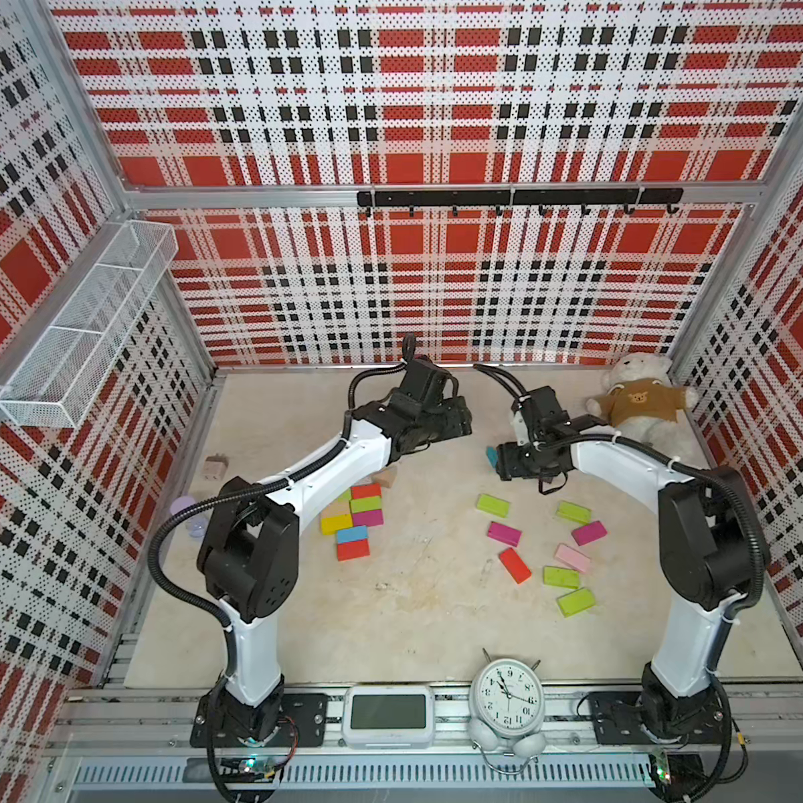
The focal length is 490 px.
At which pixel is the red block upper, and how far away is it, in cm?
(374, 491), 100.8 cm
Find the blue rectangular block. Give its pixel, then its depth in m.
(345, 534), 0.952 m
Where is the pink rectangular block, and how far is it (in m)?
(570, 557), 0.915 m
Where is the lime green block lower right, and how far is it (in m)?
(562, 577), 0.885 m
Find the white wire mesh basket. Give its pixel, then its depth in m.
(57, 387), 0.696 m
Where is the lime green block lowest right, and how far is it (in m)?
(573, 601), 0.866 m
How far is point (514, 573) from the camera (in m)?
0.90
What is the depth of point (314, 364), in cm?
128.4
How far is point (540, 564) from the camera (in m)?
0.91
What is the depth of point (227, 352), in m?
1.24
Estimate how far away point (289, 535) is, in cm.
48.4
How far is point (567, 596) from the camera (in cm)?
86.5
